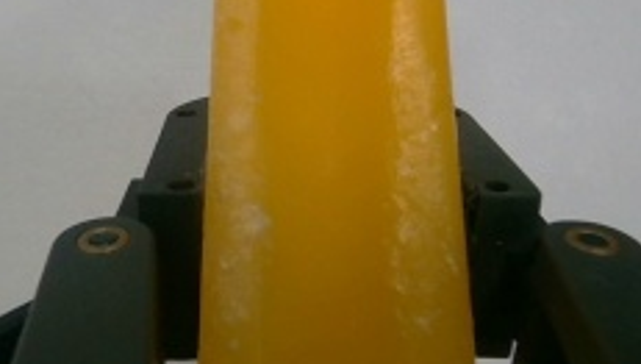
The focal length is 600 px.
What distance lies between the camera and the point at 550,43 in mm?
222

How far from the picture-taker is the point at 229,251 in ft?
0.24

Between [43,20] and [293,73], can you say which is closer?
[293,73]

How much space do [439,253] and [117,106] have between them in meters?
0.13

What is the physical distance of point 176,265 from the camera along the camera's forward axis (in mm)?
84

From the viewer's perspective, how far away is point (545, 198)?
205mm

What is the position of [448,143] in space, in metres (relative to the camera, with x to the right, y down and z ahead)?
(0.017, -0.005, 0.081)

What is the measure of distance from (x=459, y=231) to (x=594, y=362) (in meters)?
0.02

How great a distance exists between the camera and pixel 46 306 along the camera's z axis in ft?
0.21

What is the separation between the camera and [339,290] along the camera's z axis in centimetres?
7.2

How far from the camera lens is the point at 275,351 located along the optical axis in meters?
0.07

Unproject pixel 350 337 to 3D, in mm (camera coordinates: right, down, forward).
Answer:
(3, 18, 70)

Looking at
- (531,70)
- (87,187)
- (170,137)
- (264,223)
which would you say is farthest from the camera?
(531,70)

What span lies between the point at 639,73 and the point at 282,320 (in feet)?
0.67

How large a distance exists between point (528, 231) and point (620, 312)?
1.9cm

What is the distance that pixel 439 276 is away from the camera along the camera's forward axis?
0.07 meters

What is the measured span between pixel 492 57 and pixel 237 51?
153mm

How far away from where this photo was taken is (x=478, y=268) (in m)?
0.09

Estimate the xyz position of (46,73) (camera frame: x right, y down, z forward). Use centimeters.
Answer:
(-8.4, -3.3, 17.7)

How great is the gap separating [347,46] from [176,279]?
0.132 ft

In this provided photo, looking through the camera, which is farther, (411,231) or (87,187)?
(87,187)

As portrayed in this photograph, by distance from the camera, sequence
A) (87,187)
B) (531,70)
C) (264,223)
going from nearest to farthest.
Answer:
1. (264,223)
2. (87,187)
3. (531,70)

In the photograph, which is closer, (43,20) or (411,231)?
(411,231)
